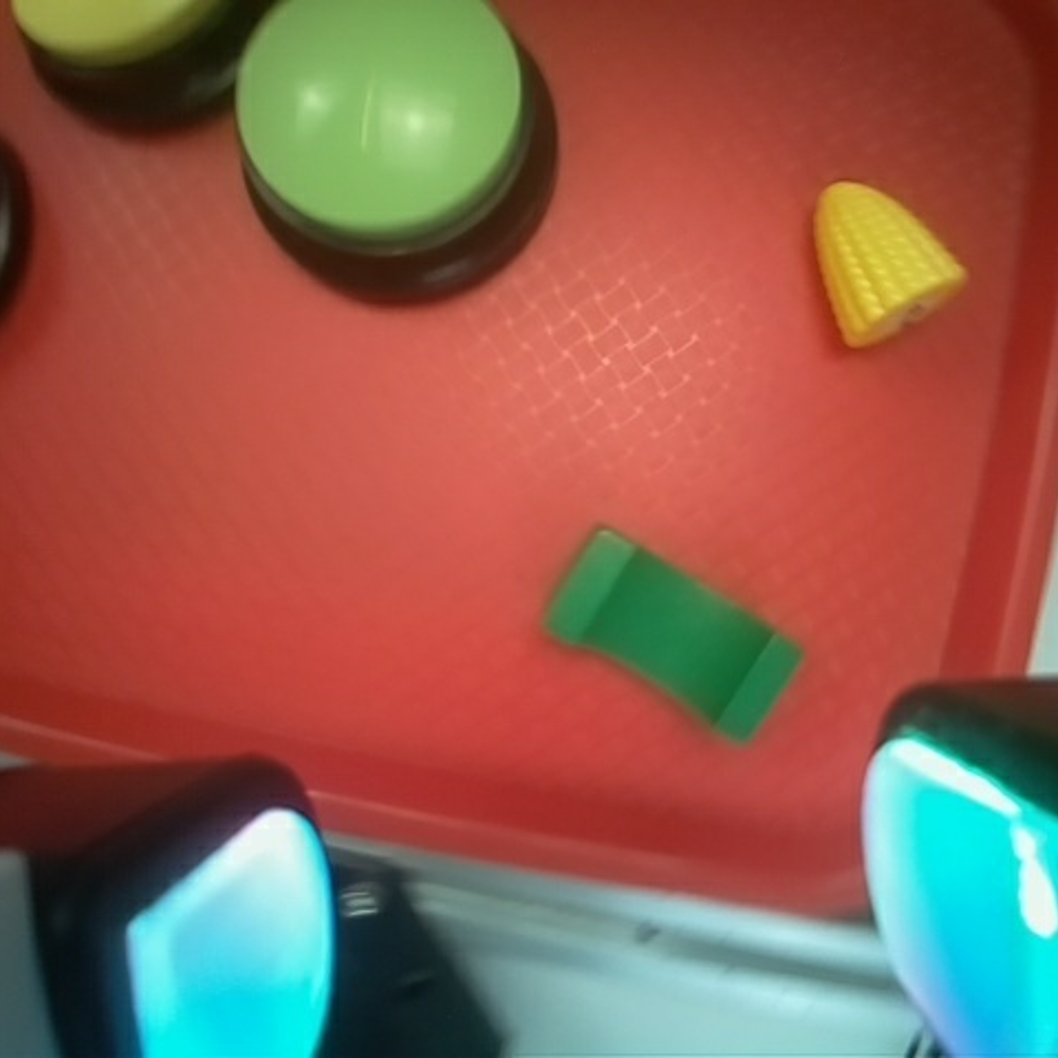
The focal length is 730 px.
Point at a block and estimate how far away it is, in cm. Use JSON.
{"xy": [671, 631], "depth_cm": 19.7}
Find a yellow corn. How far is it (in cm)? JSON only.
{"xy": [880, 261], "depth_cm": 18.5}
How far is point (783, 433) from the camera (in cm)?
20.8
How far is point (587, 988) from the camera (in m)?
0.210
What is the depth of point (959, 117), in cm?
20.8
